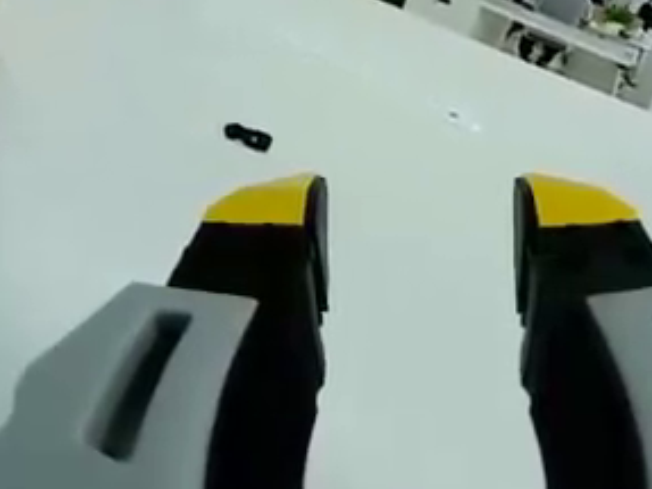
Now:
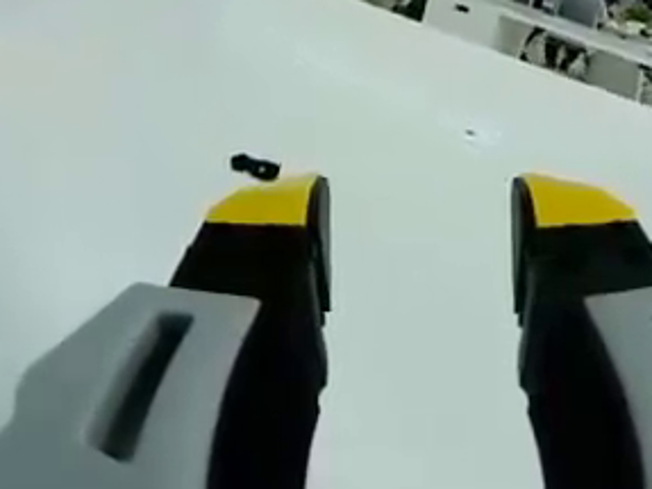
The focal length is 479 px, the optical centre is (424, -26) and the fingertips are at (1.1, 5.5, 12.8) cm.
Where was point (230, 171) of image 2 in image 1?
[223, 139]
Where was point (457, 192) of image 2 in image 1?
[449, 183]
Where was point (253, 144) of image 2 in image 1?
[245, 115]
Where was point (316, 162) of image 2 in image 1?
[309, 138]
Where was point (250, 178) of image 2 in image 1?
[244, 149]
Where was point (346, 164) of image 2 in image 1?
[339, 151]
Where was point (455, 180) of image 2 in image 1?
[446, 170]
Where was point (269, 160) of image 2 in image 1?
[261, 130]
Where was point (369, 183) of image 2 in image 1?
[362, 173]
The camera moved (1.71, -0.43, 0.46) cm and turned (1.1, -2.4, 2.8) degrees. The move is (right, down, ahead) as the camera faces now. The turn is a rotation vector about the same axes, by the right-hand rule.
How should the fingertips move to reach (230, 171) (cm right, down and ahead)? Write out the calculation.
Match in image 1: (223, 139)
Lens distortion: too large to triangulate
Depth by eye ≈ 26.5 cm
Right of the camera ≈ -12.2 cm
Down from the camera ≈ 12.4 cm
From the fingertips = (right, down, depth) - fingertips = (-12.2, 12.4, 26.5) - (1.1, 5.5, 12.8) = (-13.3, 6.9, 13.7) cm
Would the fingertips close on that exact spot? no
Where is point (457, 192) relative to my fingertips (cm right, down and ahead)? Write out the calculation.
Match in image 1: (449, 183)
Lens distortion: significant, but it mostly cancels in the depth
With the camera's turn undone = (449, 183) rotated by (-1.1, 2.4, -2.8) degrees = (480, 193)
Parallax in x = 480 - 457 = 23 px
Pixels from centre = 480 - 424 = 56 px
Depth = (focal length × move right - pixels from centre × move ahead) / parallax = (479 × 1.71 - 56 × 0.46) / 23 = (819.09 - 25.76) / 23 = 793.33 / 23 = 34.5 cm
Right of the camera ≈ 2.6 cm
Down from the camera ≈ 16.9 cm
From the fingertips = (right, down, depth) - fingertips = (2.6, 16.9, 34.5) - (1.1, 5.5, 12.8) = (1.5, 11.4, 21.7) cm
Would the fingertips close on that exact spot? no
